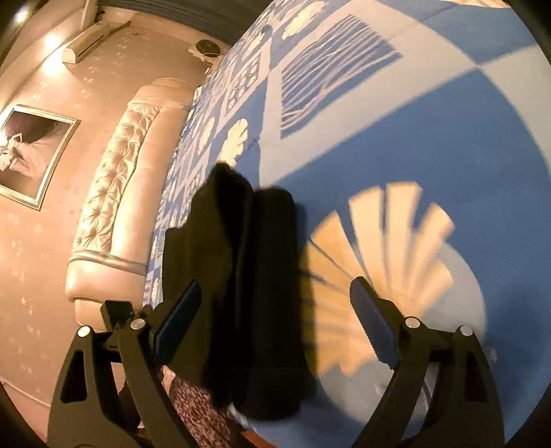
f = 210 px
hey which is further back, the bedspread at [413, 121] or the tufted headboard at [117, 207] tufted headboard
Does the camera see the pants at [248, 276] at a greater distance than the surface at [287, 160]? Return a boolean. False
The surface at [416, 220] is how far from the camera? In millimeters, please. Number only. 90
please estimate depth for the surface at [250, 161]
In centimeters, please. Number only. 26.5
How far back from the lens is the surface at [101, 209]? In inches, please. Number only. 39.8
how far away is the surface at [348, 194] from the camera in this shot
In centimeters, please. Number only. 13.0
